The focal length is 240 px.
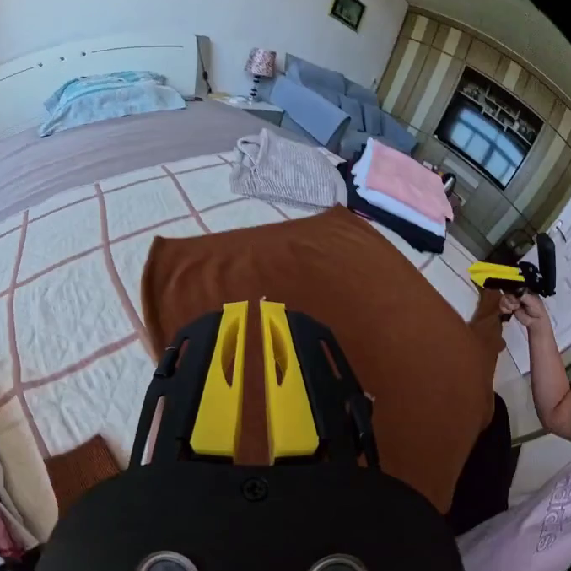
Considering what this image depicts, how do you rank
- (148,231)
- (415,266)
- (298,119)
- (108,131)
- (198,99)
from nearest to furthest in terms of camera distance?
(148,231) < (415,266) < (108,131) < (198,99) < (298,119)

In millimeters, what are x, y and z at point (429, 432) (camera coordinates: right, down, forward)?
(243, 223, 298)

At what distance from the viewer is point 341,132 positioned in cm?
174.1

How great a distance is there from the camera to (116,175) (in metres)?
0.510

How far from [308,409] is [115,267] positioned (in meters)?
0.390

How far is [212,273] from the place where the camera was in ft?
1.195

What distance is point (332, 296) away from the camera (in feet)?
1.345

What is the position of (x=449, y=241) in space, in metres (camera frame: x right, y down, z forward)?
(0.639, -0.179, 0.805)

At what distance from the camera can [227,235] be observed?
1.444ft

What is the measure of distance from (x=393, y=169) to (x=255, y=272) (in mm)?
588

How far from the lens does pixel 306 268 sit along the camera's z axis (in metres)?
0.437

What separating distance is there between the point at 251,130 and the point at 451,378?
1222 millimetres

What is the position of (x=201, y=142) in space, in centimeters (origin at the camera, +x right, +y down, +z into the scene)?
(-29.5, -54.9, 77.0)

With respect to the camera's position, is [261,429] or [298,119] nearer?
[261,429]

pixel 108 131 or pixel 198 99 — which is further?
pixel 198 99

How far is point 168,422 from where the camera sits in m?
0.058

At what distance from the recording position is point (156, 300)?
0.305m

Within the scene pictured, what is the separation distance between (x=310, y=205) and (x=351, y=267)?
23.1cm

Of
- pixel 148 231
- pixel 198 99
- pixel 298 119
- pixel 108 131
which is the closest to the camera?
pixel 148 231

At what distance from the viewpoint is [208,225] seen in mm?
459

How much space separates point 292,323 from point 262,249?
1.129 ft

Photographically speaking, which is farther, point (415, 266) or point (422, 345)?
point (415, 266)

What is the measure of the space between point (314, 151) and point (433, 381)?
29.51 inches
